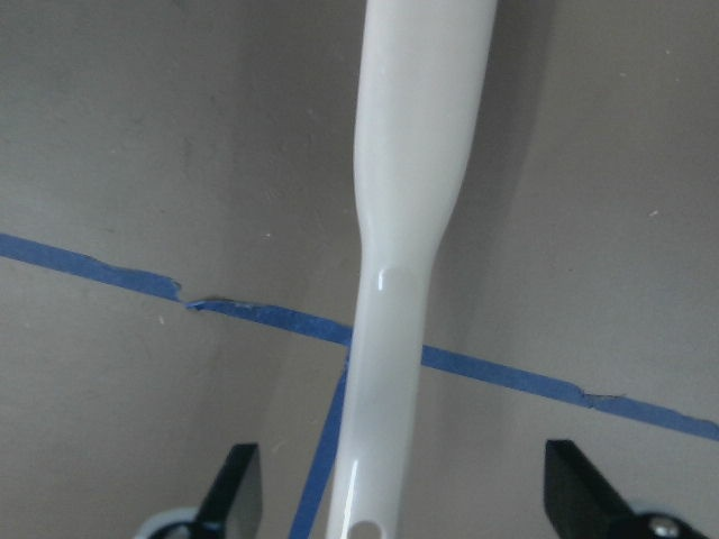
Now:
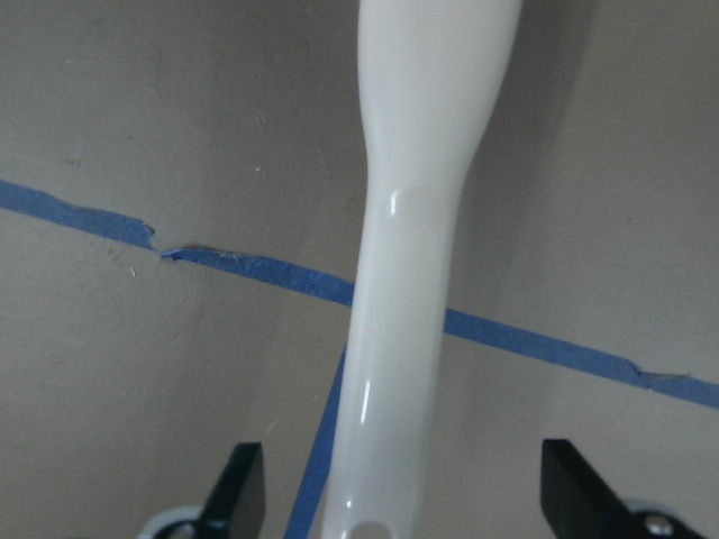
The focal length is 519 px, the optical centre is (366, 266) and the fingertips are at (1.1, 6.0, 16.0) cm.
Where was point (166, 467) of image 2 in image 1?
[185, 486]
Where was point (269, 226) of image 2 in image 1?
[277, 281]
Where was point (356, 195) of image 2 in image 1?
[350, 257]
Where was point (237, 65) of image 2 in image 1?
[252, 154]
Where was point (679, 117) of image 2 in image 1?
[606, 190]
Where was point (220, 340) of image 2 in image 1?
[234, 376]
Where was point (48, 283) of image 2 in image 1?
[88, 331]
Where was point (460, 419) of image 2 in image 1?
[437, 437]
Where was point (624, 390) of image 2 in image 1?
[571, 409]
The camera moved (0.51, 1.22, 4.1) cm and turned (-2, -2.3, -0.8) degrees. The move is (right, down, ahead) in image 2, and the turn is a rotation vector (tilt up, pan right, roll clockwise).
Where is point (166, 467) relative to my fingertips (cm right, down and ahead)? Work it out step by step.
Same point in image 1: (185, 486)
Lens distortion: small
With the camera's turn undone = (185, 486) rotated by (2, 2.3, 0.8) degrees = (208, 460)
Disparity in x = 208 − 166 = 42 px
Pixels from centre = 208 − 366 = -158 px
Depth = (focal length × move right − pixels from centre × move ahead) ÷ disparity = (519 × 0.51 − (-158) × 4.1) ÷ 42 = (264.69 − (-647.8)) ÷ 42 = 912.49 ÷ 42 = 21.7 cm
Right of the camera = (x − centre x) × depth ÷ focal length = (166 − 366) × 21.7 ÷ 519 = -8.4 cm
Down from the camera = (y − centre y) × depth ÷ focal length = (467 − 266) × 21.7 ÷ 519 = 8.4 cm
From the fingertips = (right, down, depth) − fingertips = (-8.4, 8.4, 21.7) − (1.1, 6.0, 16.0) = (-9.5, 2.4, 5.7) cm
Is that point where the fingertips would close? no
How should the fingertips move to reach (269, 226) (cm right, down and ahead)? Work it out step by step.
Same point in image 1: (277, 281)
Lens distortion: small
With the camera's turn undone = (277, 281) rotated by (2, 2.3, 0.8) degrees = (298, 262)
Disparity in y = 262 − 226 = 36 px
Pixels from centre = 262 − 266 = -4 px
Depth = (focal length × move down − pixels from centre × move ahead) ÷ disparity = (519 × 1.22 − (-4) × 4.1) ÷ 36 = (633.18 − (-16.4)) ÷ 36 = 649.58 ÷ 36 = 18.0 cm
Right of the camera = (x − centre x) × depth ÷ focal length = (269 − 366) × 18.0 ÷ 519 = -3.4 cm
Down from the camera = (y − centre y) × depth ÷ focal length = (226 − 266) × 18.0 ÷ 519 = -1.4 cm
From the fingertips = (right, down, depth) − fingertips = (-3.4, -1.4, 18.0) − (1.1, 6.0, 16.0) = (-4.5, -7.4, 2.0) cm
Is that point where the fingertips would close? no
